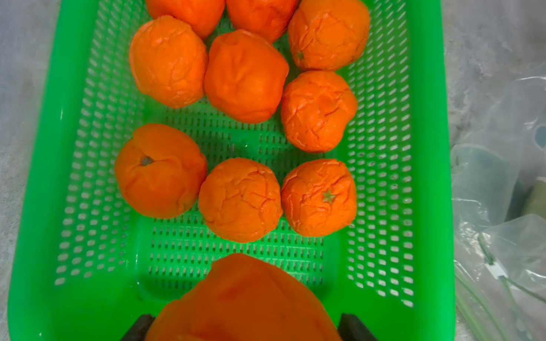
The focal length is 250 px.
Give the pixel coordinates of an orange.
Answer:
(247, 340)

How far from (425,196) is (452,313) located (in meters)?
0.065

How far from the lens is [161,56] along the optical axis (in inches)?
7.53

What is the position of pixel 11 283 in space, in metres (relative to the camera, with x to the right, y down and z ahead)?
(-0.156, 0.063, 0.130)

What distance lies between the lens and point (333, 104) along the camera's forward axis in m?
0.211

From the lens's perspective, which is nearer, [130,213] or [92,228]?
[92,228]

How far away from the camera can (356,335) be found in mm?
78

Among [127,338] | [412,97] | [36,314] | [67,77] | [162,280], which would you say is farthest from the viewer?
[162,280]

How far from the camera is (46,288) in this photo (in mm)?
138

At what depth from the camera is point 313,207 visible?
19.7 cm

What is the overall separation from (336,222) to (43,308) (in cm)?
20.3

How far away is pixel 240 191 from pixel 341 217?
81 mm

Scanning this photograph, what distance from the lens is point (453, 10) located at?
317 mm

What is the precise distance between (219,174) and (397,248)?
5.35 inches

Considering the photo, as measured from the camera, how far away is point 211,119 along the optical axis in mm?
248

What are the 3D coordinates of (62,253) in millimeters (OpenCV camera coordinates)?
(-139, 51, 148)

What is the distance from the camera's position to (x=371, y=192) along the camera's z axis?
0.213 meters

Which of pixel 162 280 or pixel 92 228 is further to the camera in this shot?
pixel 162 280
